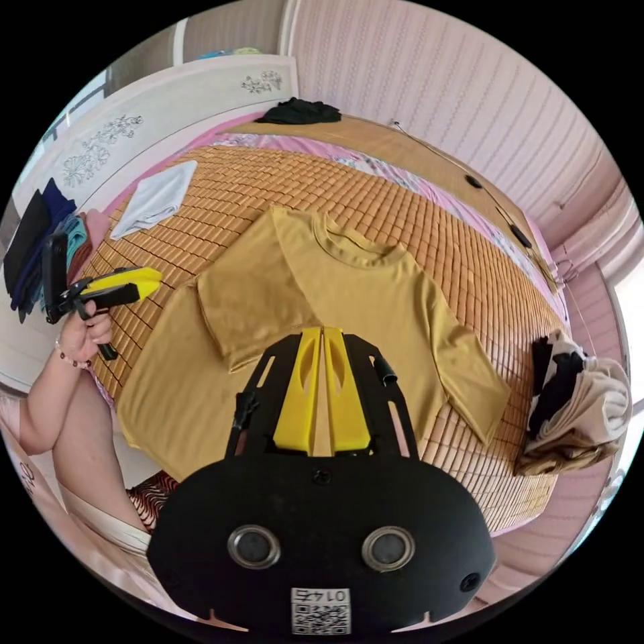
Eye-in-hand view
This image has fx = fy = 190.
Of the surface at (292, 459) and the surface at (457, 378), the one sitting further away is the surface at (457, 378).
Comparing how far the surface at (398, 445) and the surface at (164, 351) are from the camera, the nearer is the surface at (398, 445).
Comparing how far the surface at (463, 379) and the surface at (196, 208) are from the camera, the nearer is the surface at (463, 379).
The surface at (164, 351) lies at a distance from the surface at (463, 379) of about 22 inches.
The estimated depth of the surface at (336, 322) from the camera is 12 inches.
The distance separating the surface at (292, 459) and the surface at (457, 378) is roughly 15 inches.
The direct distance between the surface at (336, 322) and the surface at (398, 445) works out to 10 inches.
